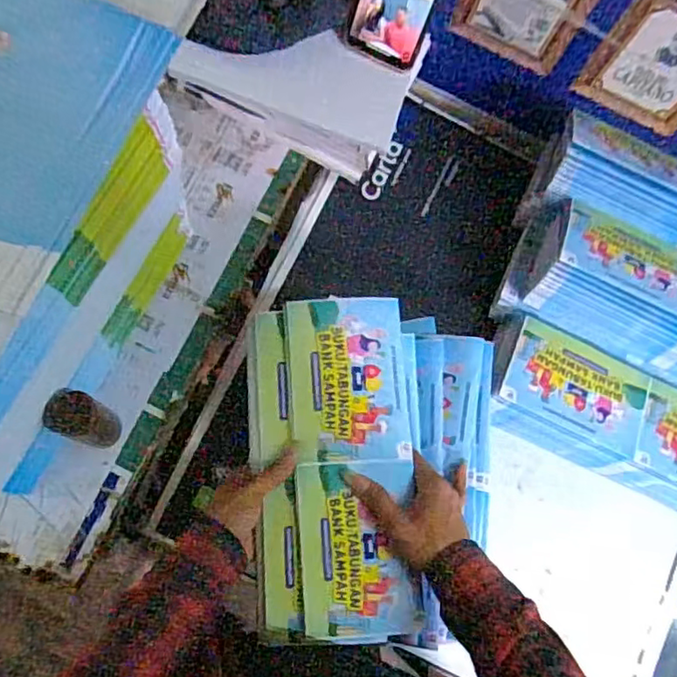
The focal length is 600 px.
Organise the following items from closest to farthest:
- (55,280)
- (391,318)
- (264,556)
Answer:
(55,280) < (264,556) < (391,318)

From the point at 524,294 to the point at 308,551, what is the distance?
1.204 feet

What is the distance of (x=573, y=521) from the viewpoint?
67.9 cm

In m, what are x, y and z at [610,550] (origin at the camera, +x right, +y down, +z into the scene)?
(0.309, 0.248, 0.677)

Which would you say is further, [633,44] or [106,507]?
[633,44]

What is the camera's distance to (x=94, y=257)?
46.6cm

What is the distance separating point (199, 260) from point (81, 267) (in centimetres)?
22.0

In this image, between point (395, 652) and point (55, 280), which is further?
point (395, 652)

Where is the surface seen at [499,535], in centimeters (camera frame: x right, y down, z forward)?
(18.4, 23.0, 67.5)

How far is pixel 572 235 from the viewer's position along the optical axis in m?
0.65

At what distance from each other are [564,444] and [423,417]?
0.17 meters

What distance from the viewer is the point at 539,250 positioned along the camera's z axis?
70.7 cm

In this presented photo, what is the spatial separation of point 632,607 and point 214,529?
0.49 meters

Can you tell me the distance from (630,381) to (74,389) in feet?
1.90

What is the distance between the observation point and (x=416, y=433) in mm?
602

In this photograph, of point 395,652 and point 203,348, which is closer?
point 395,652

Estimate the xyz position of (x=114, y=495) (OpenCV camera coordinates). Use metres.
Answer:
(-0.229, 0.164, 0.586)

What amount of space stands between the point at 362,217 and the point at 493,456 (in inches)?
12.85

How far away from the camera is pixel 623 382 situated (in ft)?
2.19

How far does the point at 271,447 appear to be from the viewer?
1.807 feet

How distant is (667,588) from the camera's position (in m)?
0.68

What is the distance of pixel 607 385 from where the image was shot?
0.66 meters

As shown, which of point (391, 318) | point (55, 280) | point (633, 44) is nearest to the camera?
point (55, 280)
